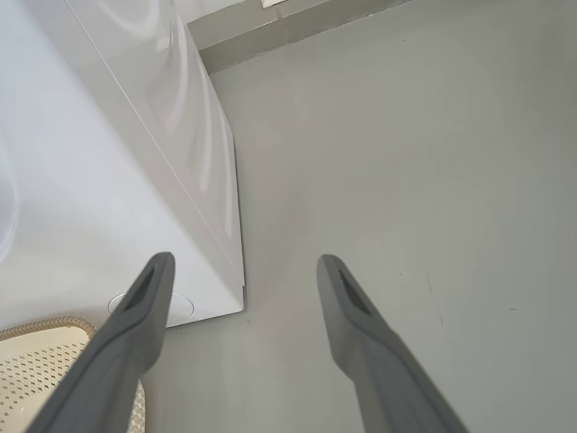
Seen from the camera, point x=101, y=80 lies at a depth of 0.236 m.
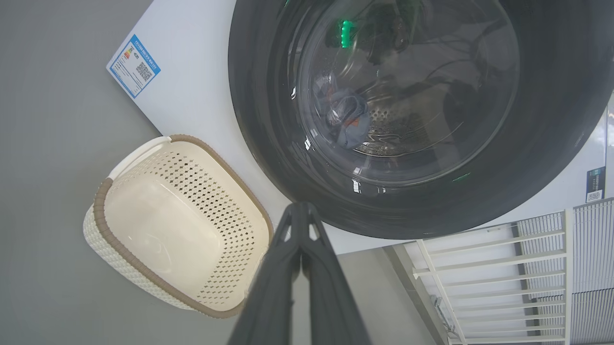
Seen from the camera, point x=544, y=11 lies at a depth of 0.225 m.
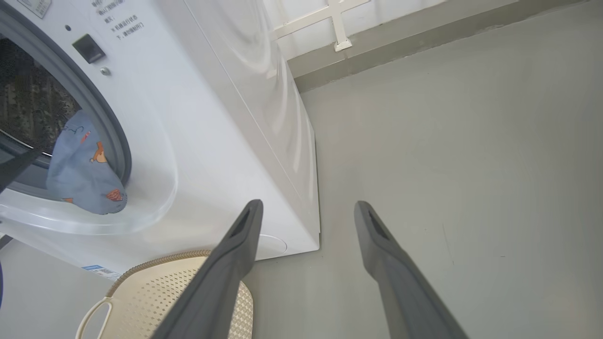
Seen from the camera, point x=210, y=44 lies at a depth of 0.231 m.
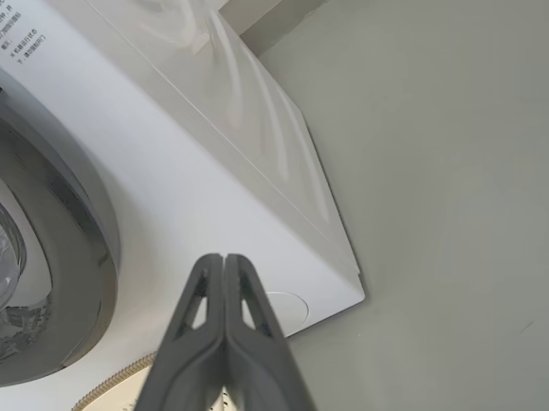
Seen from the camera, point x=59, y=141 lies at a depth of 0.331 m.
